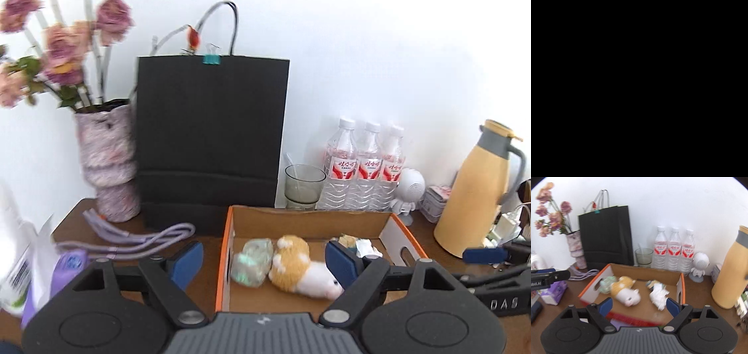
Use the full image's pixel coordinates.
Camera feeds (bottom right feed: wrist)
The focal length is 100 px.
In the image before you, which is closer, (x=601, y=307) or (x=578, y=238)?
(x=601, y=307)

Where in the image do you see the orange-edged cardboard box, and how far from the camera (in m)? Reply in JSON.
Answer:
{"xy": [646, 271], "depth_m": 0.415}

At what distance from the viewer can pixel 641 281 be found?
0.45 m

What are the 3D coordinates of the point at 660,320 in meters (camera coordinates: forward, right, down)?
(0.291, 0.064, 0.142)

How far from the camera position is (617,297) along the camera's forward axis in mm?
340

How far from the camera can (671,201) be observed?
32.8 centimetres

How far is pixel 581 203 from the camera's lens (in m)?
0.41

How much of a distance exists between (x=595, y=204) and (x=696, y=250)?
532 mm

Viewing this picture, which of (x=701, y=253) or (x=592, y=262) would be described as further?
(x=592, y=262)

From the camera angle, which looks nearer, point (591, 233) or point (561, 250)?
point (591, 233)

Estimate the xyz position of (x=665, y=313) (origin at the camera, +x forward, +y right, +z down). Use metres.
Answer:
(0.310, 0.084, 0.125)

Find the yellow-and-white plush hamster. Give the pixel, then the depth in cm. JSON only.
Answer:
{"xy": [624, 290], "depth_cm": 34.1}

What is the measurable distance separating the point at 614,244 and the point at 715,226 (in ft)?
1.51

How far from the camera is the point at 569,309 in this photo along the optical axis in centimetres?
7.1

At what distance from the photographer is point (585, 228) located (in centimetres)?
39.4

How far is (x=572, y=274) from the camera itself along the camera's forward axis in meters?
0.52

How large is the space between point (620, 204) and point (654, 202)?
0.16 m

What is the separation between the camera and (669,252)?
1.370ft

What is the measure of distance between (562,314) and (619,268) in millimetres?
391
